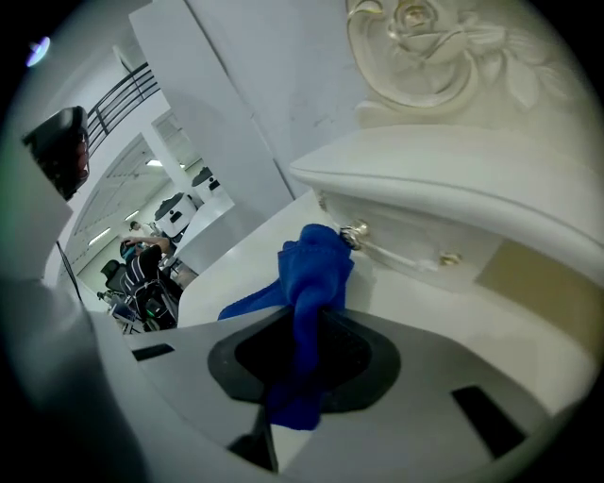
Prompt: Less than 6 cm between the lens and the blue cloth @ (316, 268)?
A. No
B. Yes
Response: A.

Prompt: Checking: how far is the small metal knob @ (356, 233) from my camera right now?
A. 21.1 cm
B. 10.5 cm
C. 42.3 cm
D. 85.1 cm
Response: B.

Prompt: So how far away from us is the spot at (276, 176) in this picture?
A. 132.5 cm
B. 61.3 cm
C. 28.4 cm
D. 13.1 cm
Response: B.

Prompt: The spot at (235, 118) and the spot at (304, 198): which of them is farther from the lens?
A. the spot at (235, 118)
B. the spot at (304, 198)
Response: A.

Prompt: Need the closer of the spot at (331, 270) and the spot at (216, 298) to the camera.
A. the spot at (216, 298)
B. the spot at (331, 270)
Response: B.

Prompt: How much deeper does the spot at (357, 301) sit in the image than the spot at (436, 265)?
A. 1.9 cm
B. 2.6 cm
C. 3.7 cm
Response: C.

